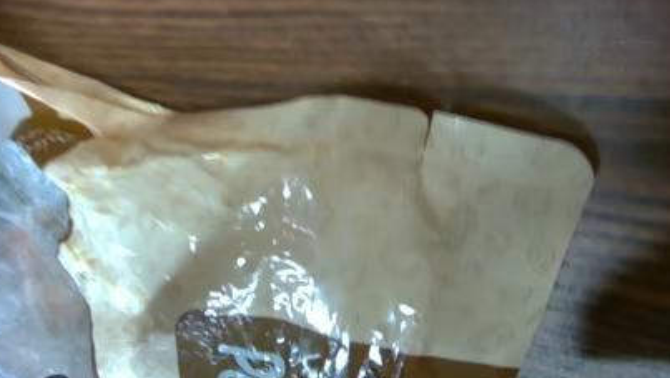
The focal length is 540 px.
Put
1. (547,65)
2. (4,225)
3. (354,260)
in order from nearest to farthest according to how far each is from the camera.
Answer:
(547,65), (354,260), (4,225)

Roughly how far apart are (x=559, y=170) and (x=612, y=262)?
0.019 m

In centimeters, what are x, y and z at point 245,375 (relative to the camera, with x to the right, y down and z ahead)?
(-2.1, 4.3, 12.4)

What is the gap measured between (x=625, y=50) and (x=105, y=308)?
130 millimetres

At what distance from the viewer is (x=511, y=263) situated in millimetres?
100

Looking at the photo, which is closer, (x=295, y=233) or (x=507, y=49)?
(x=507, y=49)

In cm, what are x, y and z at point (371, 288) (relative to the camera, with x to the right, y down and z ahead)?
(0.7, 2.0, 10.6)

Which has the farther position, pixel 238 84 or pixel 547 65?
pixel 238 84

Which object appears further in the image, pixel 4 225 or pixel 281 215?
pixel 4 225

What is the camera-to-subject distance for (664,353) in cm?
9.5

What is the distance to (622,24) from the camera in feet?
0.260

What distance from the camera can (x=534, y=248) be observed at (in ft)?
0.321

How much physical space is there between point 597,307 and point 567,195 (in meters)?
0.023

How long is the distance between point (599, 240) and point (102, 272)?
0.111 meters

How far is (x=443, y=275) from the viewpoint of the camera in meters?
0.104

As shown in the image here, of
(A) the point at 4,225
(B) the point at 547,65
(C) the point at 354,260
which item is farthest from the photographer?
(A) the point at 4,225

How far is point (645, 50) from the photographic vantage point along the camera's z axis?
79 mm

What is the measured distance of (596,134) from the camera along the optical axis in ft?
0.284

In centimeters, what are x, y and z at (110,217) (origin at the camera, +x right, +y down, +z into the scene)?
(-5.2, 0.7, 12.5)

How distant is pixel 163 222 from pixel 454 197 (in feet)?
0.211

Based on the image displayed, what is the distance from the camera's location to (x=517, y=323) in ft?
0.344

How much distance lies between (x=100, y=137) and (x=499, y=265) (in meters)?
0.095

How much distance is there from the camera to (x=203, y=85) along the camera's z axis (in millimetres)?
123
